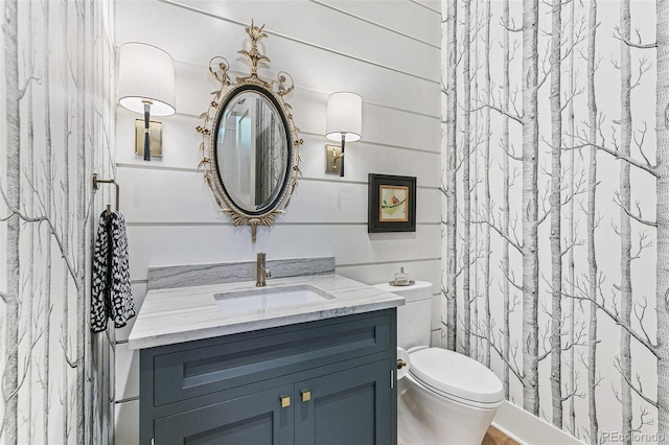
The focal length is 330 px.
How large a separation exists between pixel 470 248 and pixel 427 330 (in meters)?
0.58

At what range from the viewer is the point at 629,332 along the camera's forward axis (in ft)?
4.56

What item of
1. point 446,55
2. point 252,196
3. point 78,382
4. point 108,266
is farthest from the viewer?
point 446,55

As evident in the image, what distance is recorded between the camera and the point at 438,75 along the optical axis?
89.9 inches

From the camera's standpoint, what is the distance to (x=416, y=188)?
2182mm

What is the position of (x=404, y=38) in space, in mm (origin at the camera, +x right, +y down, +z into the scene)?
(447, -1185, 2133)

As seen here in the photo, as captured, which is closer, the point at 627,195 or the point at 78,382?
the point at 78,382

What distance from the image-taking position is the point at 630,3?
139 centimetres

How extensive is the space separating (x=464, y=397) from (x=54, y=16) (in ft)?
5.87

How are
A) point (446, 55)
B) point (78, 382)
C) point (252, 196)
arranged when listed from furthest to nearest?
1. point (446, 55)
2. point (252, 196)
3. point (78, 382)

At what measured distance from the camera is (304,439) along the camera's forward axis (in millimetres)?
1133

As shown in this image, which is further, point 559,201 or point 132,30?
point 559,201

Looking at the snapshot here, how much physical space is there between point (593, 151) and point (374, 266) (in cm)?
122

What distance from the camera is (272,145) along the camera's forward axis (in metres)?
1.68

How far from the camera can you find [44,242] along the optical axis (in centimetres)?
51

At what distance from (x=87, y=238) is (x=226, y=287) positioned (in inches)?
26.8

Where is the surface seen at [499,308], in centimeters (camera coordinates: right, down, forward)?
(95, 50, 191)

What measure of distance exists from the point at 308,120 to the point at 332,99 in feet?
0.55

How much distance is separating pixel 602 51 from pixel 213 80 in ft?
5.77

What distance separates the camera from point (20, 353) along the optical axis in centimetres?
41

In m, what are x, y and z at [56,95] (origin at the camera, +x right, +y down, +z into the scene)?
(-0.46, -0.21, 0.56)

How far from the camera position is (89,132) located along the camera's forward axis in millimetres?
834
